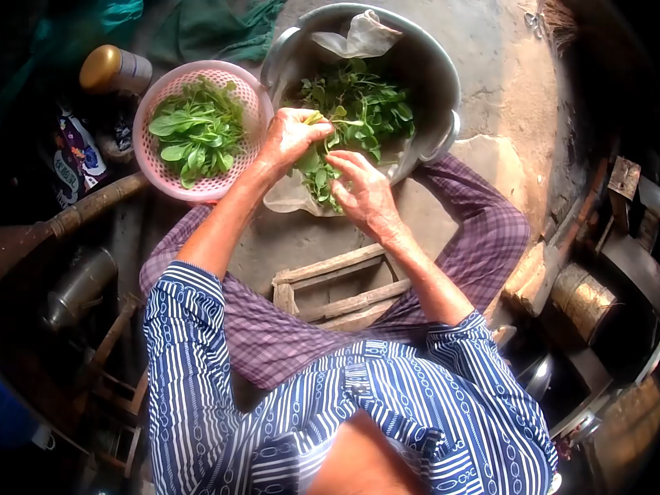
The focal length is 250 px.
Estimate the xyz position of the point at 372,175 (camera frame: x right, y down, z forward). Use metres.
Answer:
(0.051, -0.086, 0.293)

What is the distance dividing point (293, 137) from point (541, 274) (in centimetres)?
127.1

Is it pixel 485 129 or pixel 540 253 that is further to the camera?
pixel 540 253

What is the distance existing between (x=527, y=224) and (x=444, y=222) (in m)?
0.494

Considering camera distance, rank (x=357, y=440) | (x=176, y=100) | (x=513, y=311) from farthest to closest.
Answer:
(x=513, y=311) → (x=176, y=100) → (x=357, y=440)

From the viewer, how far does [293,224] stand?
73.7cm

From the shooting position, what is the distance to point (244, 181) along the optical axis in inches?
10.09

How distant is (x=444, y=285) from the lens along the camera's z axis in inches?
12.38

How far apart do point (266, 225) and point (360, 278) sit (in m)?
0.360

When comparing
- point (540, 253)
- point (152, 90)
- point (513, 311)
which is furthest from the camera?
point (513, 311)

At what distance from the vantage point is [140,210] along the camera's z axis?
2.063ft

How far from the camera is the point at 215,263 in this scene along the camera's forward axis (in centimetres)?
26.3

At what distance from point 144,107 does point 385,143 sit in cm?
57.7

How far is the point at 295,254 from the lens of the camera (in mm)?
782

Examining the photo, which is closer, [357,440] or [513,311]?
[357,440]

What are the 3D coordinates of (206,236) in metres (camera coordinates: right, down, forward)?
(-0.132, -0.013, 0.248)

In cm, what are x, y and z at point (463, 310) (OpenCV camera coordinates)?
(18.6, 8.4, 30.8)

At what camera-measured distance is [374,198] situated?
29.3 centimetres

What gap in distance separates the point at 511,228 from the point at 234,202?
397mm

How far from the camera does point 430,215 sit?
78.0cm

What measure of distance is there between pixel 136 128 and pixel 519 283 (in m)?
1.495

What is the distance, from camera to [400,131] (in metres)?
0.556

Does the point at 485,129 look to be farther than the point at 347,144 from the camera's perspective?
Yes
